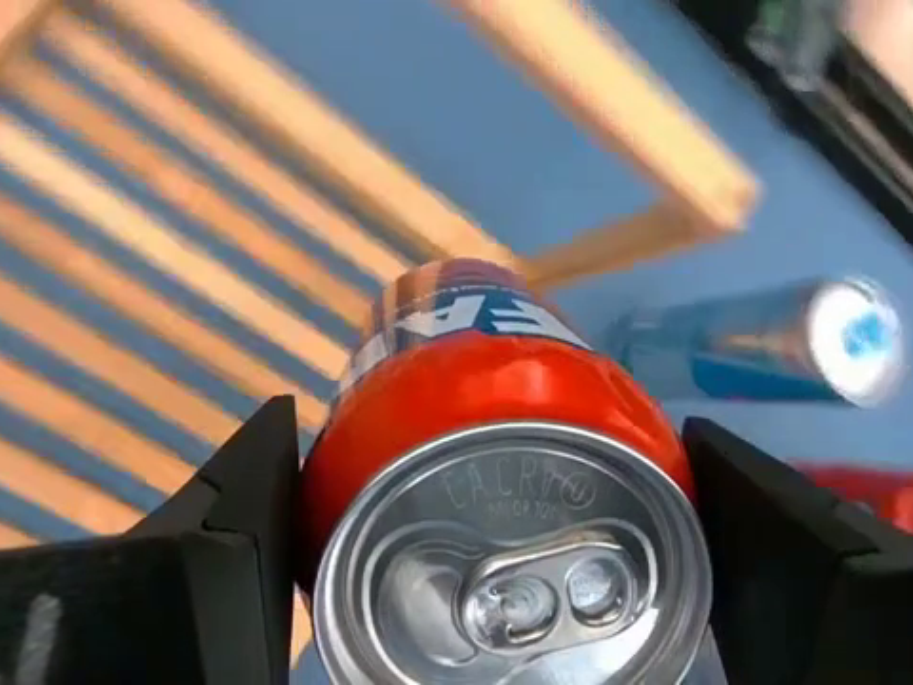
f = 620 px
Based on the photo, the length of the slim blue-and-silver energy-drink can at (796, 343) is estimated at 14.4 centimeters.
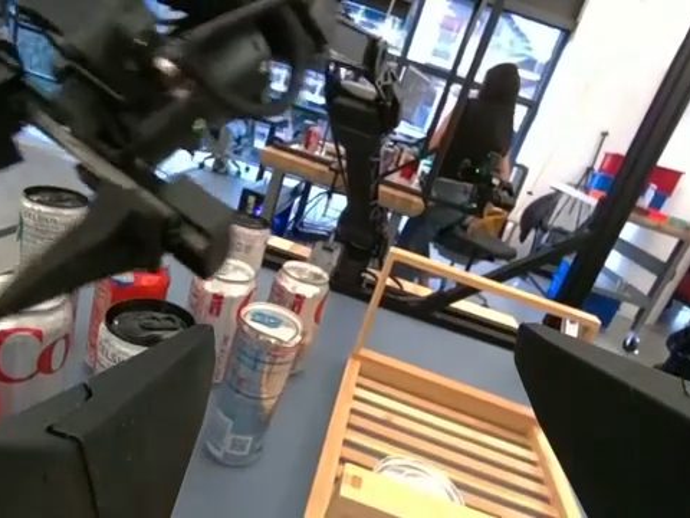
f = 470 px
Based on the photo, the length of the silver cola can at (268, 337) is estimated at 13.9 centimeters.
